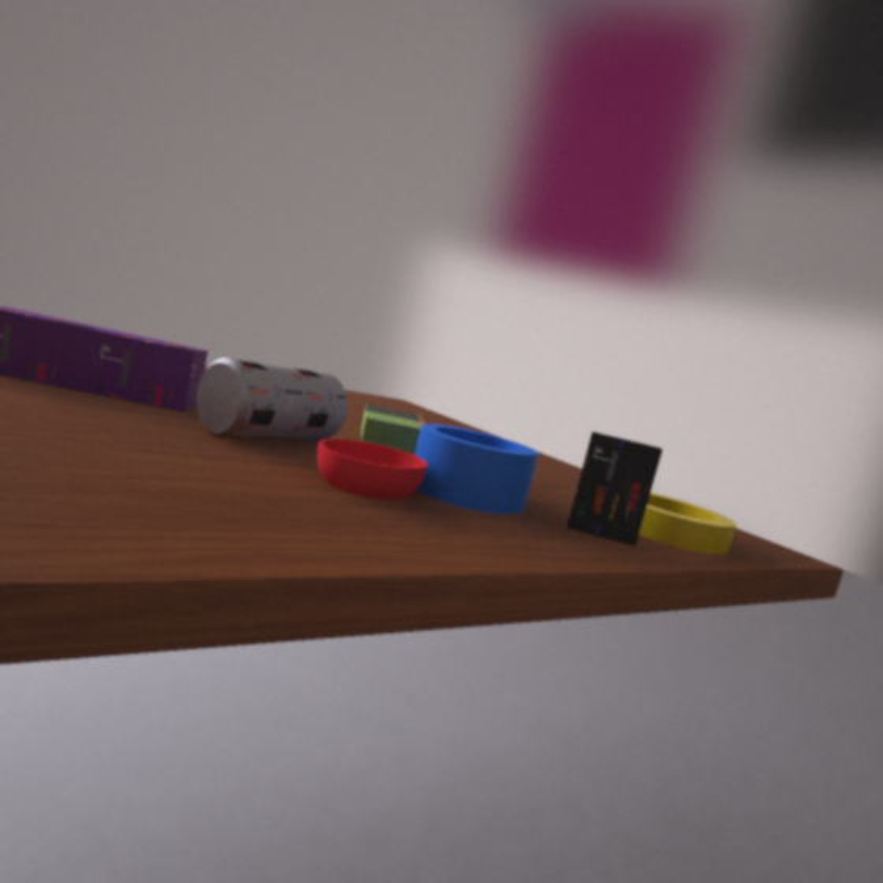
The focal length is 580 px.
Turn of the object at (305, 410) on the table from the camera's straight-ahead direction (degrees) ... 33
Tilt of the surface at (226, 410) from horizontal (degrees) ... 90
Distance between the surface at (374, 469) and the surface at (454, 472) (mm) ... 72
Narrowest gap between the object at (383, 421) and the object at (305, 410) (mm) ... 20
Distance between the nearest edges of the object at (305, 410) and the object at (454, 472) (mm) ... 96
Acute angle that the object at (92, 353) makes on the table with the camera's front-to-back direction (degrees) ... 81
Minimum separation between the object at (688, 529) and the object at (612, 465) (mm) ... 35
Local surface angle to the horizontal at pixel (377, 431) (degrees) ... 90
